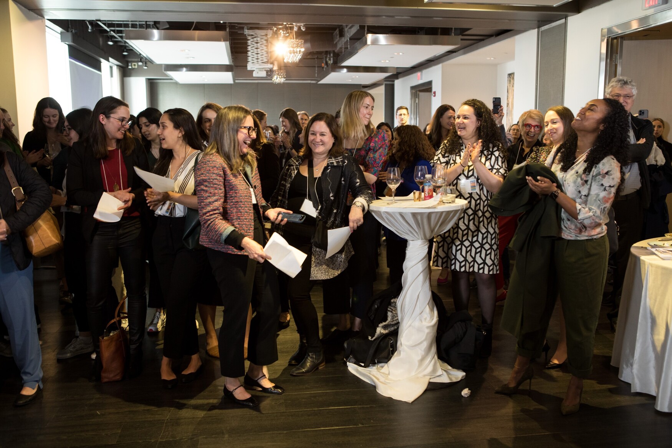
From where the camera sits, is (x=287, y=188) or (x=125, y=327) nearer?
(x=287, y=188)

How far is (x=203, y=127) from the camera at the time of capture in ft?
13.0

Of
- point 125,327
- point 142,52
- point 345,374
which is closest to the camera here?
point 345,374

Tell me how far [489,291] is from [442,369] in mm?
609

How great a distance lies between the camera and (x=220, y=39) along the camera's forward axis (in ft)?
26.9

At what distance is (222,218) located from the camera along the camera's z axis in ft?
8.13

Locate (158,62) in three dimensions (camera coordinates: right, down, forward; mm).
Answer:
(-3618, -3285, 10617)

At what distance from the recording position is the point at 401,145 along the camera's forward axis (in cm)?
407

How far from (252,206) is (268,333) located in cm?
69

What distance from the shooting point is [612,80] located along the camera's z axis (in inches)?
148

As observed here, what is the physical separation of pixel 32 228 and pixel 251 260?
1224 millimetres

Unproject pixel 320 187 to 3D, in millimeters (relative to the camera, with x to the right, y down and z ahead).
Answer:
(-91, -216, 3053)

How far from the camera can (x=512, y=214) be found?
2701 mm

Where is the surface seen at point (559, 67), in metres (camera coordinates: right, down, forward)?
(2.97, -2.08, 6.91)

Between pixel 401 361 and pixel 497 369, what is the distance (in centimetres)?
66

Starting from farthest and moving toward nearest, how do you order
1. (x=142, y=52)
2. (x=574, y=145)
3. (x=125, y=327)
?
(x=142, y=52) → (x=125, y=327) → (x=574, y=145)

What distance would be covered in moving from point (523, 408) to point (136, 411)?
6.61 ft

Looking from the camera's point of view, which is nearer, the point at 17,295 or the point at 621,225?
the point at 17,295

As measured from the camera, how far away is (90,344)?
354cm

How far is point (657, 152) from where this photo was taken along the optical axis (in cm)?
446

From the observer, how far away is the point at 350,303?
390 cm

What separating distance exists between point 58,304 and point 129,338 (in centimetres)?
167

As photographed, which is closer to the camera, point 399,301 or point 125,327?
point 399,301
